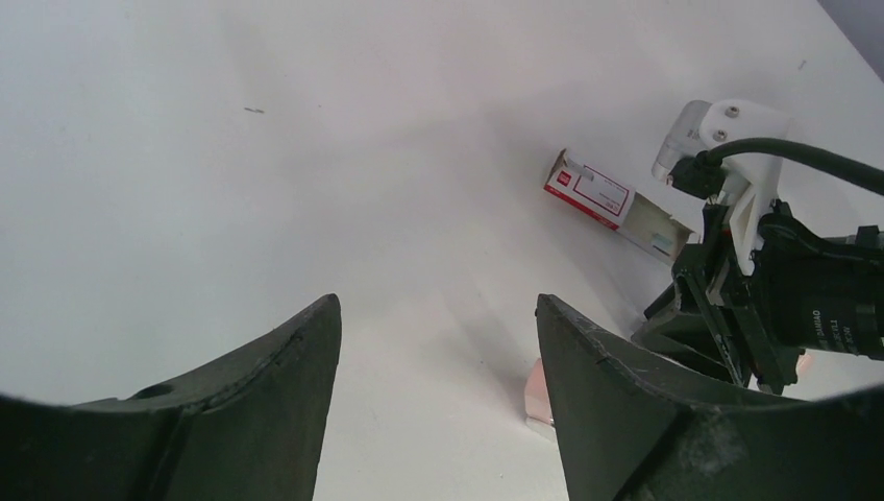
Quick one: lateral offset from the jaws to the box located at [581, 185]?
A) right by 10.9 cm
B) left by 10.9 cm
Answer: A
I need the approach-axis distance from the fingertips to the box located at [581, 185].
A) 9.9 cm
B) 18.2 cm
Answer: B
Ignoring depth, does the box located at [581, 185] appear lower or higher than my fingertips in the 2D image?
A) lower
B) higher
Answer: B
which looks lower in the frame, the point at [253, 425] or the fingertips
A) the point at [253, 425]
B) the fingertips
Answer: A
